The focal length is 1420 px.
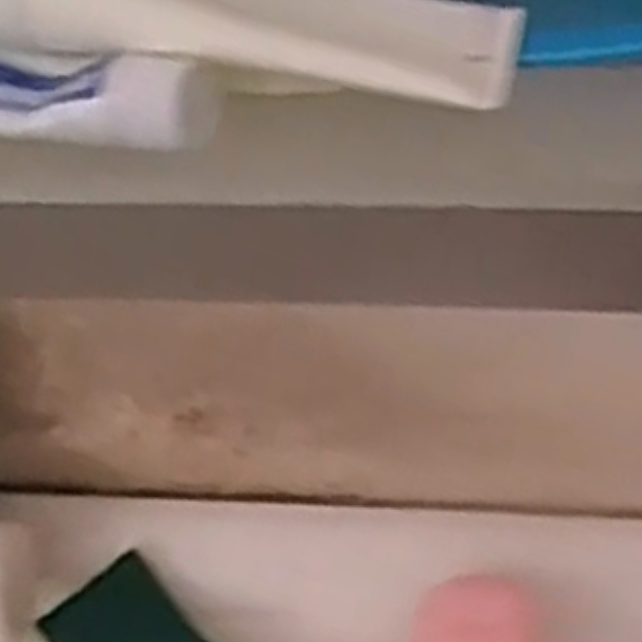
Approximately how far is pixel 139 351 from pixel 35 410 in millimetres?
66

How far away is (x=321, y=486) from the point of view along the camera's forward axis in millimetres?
686

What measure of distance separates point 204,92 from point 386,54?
5.7 centimetres

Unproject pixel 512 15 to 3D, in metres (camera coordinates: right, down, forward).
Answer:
(0.061, -0.097, 0.448)

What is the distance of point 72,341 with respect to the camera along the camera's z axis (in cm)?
65.3

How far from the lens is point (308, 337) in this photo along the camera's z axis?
649mm

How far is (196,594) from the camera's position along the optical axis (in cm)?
67.8

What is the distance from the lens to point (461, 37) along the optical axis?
438 millimetres

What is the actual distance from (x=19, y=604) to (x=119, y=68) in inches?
12.84

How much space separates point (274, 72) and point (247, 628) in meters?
0.33

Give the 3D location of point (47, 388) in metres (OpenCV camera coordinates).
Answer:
(-0.129, 0.032, 0.674)

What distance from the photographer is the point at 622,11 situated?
1.452 feet

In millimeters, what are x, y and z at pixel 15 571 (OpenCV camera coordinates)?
(-139, 114, 651)

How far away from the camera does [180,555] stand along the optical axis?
69.6 centimetres

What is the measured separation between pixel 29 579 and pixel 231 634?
0.321 ft

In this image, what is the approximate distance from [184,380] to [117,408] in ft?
0.12

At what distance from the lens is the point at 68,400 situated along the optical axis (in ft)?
2.22

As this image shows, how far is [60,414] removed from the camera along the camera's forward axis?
2.235 feet
